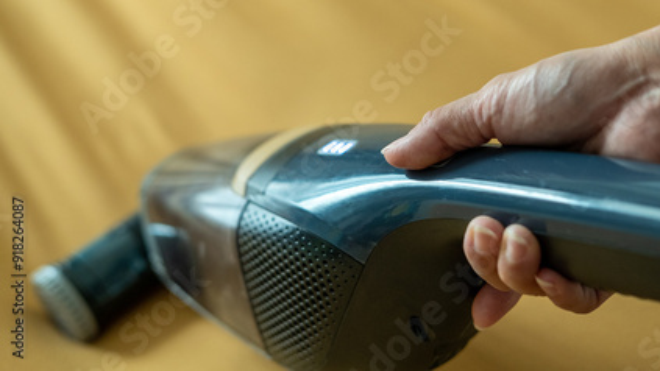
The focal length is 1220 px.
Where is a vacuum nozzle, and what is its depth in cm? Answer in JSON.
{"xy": [97, 281], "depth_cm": 54.5}
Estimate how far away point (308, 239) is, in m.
0.449
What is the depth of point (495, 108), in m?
0.451
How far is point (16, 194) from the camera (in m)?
0.583
